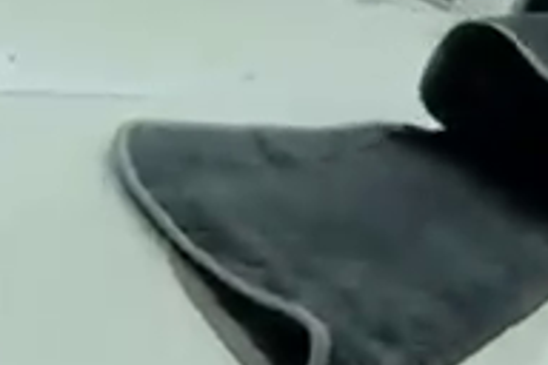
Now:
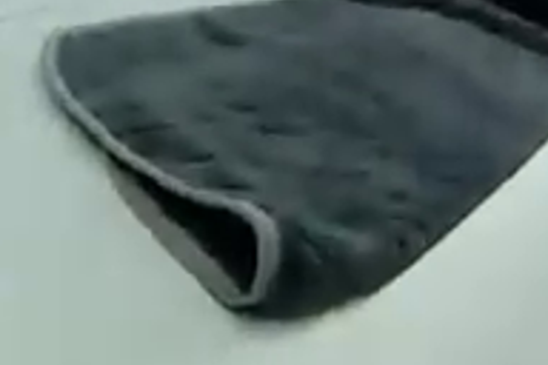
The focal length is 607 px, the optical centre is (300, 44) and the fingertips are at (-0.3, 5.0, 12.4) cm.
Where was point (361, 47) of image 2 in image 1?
[399, 187]
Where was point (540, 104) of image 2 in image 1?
out of view
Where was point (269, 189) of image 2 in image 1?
[316, 300]
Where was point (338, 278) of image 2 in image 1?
out of view
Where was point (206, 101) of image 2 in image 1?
[262, 212]
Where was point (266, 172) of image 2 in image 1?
[313, 284]
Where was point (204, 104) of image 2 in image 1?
[260, 214]
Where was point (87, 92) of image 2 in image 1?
[155, 184]
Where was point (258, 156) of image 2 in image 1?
[306, 269]
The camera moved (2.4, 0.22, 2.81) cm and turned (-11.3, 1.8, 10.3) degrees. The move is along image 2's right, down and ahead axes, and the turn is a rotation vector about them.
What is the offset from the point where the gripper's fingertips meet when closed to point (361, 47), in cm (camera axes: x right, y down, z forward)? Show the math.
Match in image 1: (399, 187)
Lens distortion: too large to triangulate
Estimated depth ≈ 35.9 cm
Right of the camera = (x − centre x) × depth / focal length = (361 − 300) × 35.9 / 607 = 3.6 cm
Down from the camera = (y − centre y) × depth / focal length = (47 − 44) × 35.9 / 607 = 0.2 cm
From the fingertips = (right, down, depth) − fingertips = (3.6, 0.2, 35.9) − (-0.3, 5.0, 12.4) = (3.9, -4.8, 23.5) cm
If I closed now, would that point be between the fingertips? no
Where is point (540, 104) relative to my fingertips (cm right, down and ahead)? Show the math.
Match in image 1: out of view, so can't triangulate
Estimated depth ≈ 34.1 cm
Right of the camera ≈ 14.4 cm
Down from the camera ≈ 3.6 cm
From the fingertips = (right, down, depth) − fingertips = (14.4, 3.6, 34.1) − (-0.3, 5.0, 12.4) = (14.7, -1.4, 21.7) cm
If I closed now, would that point be between the fingertips? no
